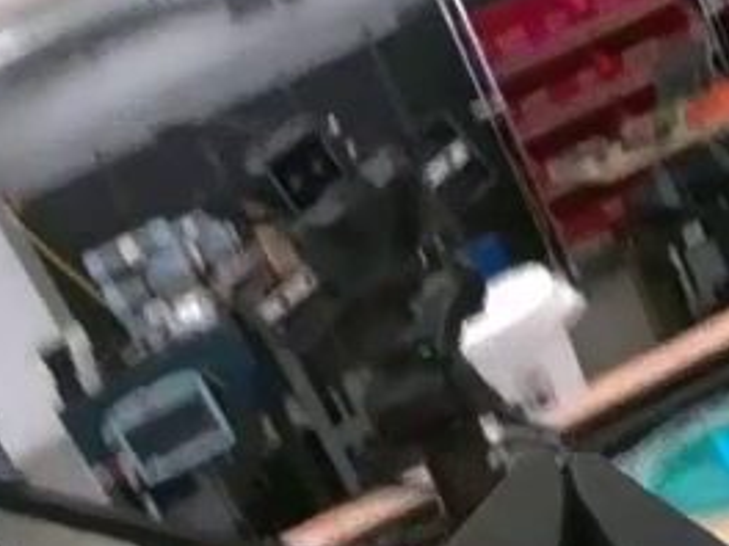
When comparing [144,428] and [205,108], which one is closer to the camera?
[144,428]

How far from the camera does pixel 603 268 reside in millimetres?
3430

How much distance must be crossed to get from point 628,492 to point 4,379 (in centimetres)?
437.1

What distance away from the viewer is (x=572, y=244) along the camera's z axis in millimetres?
3459

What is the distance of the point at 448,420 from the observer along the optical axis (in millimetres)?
693

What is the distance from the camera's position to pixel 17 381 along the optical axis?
13.537 feet

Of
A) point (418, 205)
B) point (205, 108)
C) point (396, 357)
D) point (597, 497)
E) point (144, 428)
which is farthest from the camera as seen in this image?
point (205, 108)

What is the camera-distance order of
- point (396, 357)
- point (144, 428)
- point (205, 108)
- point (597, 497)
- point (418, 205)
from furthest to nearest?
point (205, 108) → point (144, 428) → point (396, 357) → point (418, 205) → point (597, 497)

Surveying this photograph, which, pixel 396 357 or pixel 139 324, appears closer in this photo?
pixel 396 357

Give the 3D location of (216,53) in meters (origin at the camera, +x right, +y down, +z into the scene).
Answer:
(-0.578, -0.878, 3.759)

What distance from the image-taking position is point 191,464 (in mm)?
2689

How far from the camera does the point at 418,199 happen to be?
55.2 cm

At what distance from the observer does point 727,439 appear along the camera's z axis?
0.620m

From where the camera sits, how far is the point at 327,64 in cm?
367.9

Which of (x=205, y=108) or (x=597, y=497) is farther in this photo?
(x=205, y=108)

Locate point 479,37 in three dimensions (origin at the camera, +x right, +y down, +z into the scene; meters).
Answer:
(0.463, -0.927, 3.563)

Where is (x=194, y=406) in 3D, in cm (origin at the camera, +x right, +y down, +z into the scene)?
(-48.6, 39.4, 265.9)

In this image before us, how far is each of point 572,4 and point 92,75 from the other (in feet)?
6.436

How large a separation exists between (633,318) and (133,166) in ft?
6.955

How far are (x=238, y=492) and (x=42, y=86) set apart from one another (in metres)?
2.042

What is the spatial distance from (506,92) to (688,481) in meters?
3.105

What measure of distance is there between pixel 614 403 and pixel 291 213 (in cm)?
33.7

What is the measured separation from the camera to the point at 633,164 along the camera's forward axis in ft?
10.177
